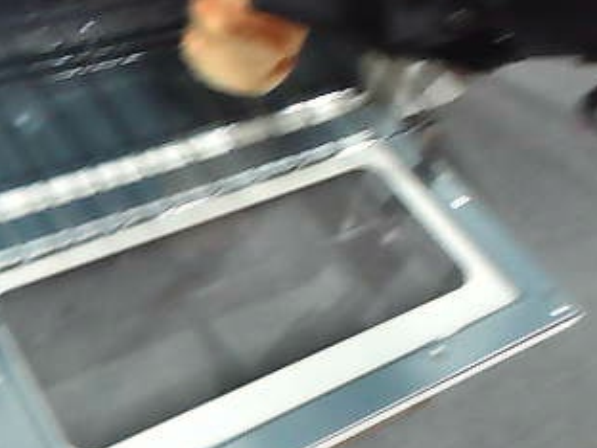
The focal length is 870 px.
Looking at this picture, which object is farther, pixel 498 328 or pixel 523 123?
pixel 523 123

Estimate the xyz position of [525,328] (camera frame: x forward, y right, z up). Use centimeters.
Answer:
(42.7, 10.9, -5.1)

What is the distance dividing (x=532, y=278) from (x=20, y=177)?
0.852 ft

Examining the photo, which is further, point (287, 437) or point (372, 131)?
point (372, 131)

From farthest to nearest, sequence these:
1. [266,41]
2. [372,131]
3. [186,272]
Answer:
[372,131] → [186,272] → [266,41]

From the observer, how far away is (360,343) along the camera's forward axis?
40.1 cm

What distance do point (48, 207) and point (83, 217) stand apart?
0.017 meters

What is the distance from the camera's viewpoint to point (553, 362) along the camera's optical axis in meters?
0.472

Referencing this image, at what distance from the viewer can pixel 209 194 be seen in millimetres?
463

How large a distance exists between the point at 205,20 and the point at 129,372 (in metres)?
0.167

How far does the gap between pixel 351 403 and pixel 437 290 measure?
126 mm

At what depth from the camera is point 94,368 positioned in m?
0.400

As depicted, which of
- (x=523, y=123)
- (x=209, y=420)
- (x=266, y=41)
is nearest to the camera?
(x=209, y=420)

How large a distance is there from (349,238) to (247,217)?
5.8 cm

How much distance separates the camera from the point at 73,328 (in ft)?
1.346

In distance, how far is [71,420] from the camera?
0.381 meters

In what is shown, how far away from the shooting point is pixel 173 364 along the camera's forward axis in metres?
0.411

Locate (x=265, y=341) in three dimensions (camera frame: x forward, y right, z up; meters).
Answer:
(0.432, -0.017, -0.059)

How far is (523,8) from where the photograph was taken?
1.149ft

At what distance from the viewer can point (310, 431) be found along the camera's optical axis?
36.1 cm

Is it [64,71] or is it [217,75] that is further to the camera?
[64,71]

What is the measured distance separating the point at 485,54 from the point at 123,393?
0.218 metres

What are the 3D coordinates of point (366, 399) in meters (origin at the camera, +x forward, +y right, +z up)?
(0.378, 0.030, -0.077)
